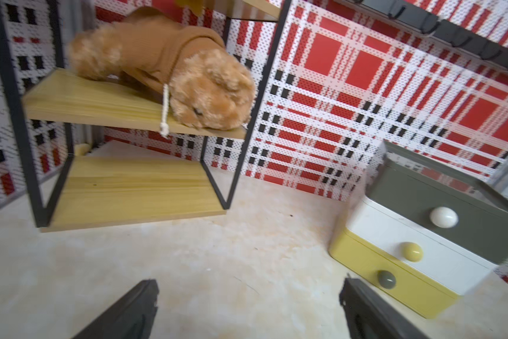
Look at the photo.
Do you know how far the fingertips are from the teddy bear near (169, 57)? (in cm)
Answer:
About 27.6 centimetres.
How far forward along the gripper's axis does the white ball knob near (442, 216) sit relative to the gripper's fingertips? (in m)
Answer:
0.171 metres or so.
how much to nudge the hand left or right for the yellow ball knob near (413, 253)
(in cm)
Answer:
For the yellow ball knob near (413, 253): 26.3 centimetres right.
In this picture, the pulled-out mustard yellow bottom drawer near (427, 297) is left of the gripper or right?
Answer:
Confirmed: right.
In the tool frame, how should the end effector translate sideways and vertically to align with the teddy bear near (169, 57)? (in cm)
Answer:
The alignment correction needed for the teddy bear near (169, 57) in the gripper's frame is 10.3 centimetres left and 9.9 centimetres up.
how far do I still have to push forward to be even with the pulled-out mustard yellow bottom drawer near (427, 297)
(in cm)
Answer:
That'd be 15.8 centimetres.
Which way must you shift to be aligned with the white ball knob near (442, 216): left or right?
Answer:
Right, judging by the image.
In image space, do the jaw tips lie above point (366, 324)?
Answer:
Yes.
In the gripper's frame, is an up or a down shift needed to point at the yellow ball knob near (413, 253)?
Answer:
For pointing at the yellow ball knob near (413, 253), the required vertical shift in the gripper frame is down.
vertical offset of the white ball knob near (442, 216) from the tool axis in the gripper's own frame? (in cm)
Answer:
The gripper's vertical error to the white ball knob near (442, 216), expressed in its own frame, is 9.1 centimetres down.
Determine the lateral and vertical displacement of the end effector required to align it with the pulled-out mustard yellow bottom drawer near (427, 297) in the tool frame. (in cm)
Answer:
To center the pulled-out mustard yellow bottom drawer near (427, 297) on the tool axis, the gripper moves 31.0 centimetres right and 24.6 centimetres down.
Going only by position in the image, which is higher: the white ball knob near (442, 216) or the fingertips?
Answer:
The white ball knob near (442, 216) is higher in the image.
